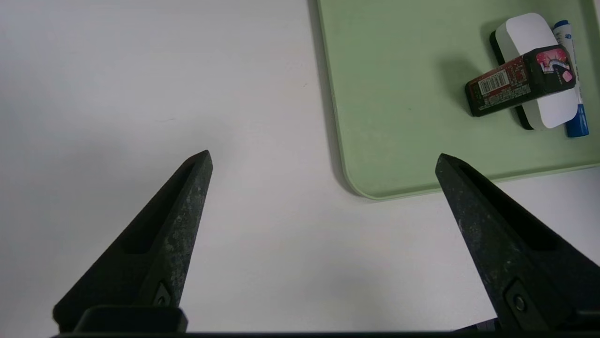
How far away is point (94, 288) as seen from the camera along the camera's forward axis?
2.55 inches

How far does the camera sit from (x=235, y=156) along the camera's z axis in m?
0.265

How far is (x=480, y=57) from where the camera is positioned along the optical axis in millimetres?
346

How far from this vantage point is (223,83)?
0.270 meters

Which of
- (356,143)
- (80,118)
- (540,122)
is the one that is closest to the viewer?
(80,118)

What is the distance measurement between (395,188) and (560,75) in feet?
0.560

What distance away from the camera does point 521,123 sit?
1.143 ft

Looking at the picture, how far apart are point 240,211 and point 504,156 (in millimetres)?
297

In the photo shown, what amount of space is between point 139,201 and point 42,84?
0.118 m

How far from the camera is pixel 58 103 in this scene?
235 mm

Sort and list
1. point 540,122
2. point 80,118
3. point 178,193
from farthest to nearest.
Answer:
point 540,122 → point 80,118 → point 178,193

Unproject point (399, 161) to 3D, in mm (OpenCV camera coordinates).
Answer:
(100, -10, 304)

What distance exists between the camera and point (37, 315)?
0.712ft

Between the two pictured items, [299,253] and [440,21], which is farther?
[440,21]

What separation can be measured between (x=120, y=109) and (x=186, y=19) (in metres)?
0.099

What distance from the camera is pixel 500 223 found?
84 millimetres

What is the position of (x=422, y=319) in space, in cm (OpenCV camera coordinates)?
(12.0, 14.5, 29.2)

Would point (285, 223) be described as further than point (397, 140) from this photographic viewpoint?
No

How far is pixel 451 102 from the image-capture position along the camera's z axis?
32.8 centimetres

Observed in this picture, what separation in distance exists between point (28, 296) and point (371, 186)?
0.287 meters

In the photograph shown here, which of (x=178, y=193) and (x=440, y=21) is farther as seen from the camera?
(x=440, y=21)

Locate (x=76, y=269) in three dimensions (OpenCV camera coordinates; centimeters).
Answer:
(-16.9, 7.5, 22.6)

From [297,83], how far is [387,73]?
98 millimetres
